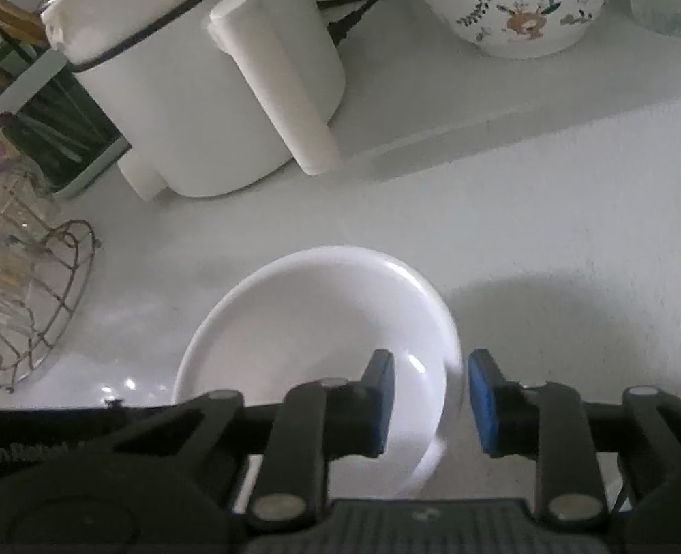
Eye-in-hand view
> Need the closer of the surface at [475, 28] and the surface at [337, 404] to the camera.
the surface at [337, 404]
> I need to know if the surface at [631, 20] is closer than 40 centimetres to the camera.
yes
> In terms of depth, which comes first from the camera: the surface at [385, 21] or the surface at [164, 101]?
the surface at [164, 101]
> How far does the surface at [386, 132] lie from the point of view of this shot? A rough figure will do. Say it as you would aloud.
thirty-one centimetres
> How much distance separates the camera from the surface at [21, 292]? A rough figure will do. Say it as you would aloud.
thirty-one centimetres
